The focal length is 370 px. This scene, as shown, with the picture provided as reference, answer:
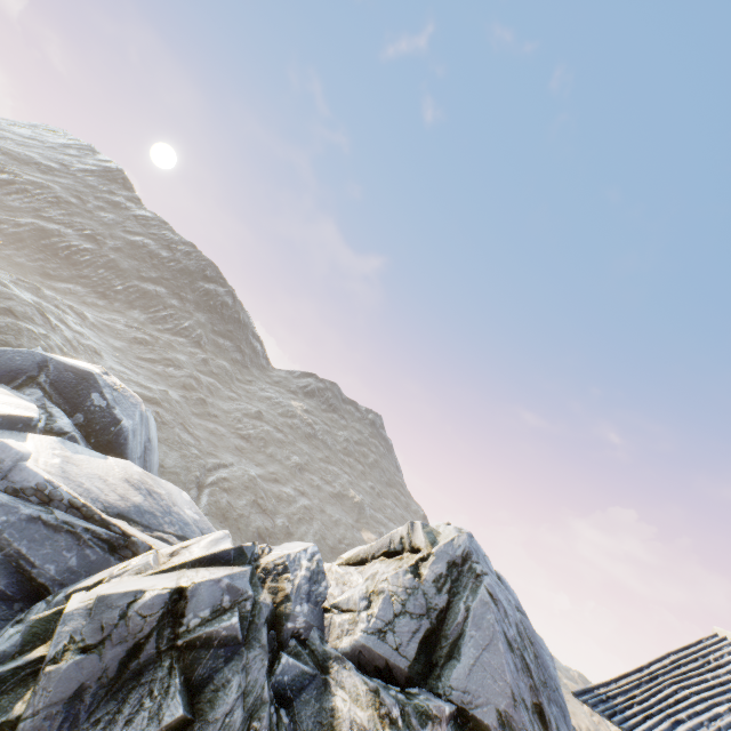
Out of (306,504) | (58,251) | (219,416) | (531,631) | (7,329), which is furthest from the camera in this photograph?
(58,251)

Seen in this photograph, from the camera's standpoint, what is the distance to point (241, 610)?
667 centimetres

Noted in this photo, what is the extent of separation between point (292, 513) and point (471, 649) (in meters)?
40.9

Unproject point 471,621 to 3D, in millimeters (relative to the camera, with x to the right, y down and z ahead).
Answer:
(1934, 4694, 6691)

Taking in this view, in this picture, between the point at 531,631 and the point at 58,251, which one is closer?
the point at 531,631

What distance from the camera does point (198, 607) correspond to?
21.2 ft

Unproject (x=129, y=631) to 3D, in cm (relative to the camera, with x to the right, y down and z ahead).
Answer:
(-383, 432, 594)

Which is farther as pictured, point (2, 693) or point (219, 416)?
point (219, 416)

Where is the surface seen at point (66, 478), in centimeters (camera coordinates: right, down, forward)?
(-988, 372, 1209)

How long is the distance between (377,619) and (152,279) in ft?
295

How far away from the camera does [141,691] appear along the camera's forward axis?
5.50m

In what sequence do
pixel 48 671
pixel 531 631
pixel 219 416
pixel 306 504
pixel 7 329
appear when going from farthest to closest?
pixel 219 416 → pixel 306 504 → pixel 7 329 → pixel 531 631 → pixel 48 671

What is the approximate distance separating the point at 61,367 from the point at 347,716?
1959 cm

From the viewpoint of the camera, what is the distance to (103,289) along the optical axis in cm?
6838

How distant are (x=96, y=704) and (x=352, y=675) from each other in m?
3.82

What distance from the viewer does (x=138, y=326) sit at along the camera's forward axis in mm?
65312

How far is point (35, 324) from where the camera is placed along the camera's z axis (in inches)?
1277

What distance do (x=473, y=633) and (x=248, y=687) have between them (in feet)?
12.7

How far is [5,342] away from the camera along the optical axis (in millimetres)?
26656

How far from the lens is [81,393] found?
1756 centimetres

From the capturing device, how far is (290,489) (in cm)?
5031

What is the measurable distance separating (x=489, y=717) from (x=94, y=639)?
248 inches

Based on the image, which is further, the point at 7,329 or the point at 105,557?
the point at 7,329
